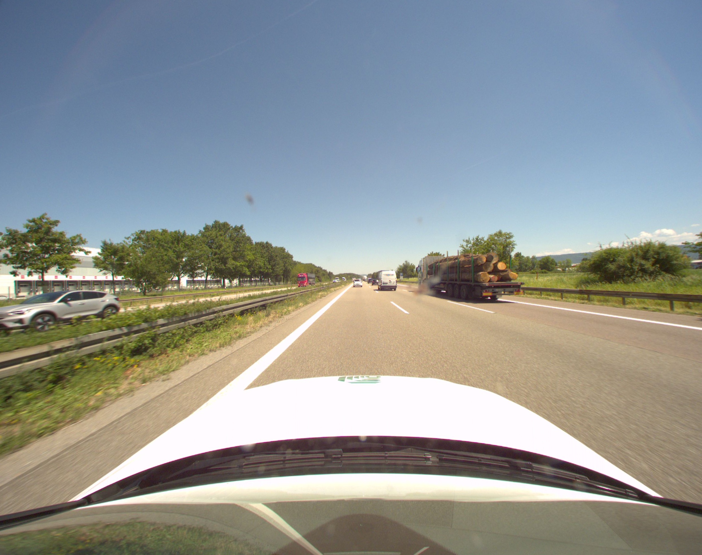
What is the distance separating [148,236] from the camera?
205ft

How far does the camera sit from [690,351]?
529cm

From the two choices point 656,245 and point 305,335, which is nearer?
point 305,335

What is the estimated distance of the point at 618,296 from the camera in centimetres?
1330

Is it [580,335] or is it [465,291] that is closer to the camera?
[580,335]

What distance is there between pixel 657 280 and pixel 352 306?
19937 millimetres

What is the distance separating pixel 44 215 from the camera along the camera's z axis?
106 feet

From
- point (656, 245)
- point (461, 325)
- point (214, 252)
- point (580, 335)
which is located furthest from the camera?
point (214, 252)

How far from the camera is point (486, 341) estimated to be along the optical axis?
6253 millimetres

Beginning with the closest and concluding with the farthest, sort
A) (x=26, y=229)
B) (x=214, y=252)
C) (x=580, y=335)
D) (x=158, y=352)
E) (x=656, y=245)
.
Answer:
(x=158, y=352), (x=580, y=335), (x=656, y=245), (x=26, y=229), (x=214, y=252)

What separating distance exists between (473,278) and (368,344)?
13355mm

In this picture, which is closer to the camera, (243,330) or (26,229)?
(243,330)

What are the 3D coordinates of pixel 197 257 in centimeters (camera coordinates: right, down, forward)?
(-3504, -394, 5826)

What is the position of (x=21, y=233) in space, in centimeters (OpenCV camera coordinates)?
(-3785, -478, 2970)

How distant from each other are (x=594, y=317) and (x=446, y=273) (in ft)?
52.5

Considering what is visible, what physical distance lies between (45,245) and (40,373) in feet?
139

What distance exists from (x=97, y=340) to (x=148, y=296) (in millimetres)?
13750

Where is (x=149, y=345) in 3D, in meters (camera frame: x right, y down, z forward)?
(-4.11, 1.36, 5.23)

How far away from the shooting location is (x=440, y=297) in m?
20.4

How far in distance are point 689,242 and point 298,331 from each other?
22131 mm

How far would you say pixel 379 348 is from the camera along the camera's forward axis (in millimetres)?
5616

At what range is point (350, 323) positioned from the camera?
29.6ft

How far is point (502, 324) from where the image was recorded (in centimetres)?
856
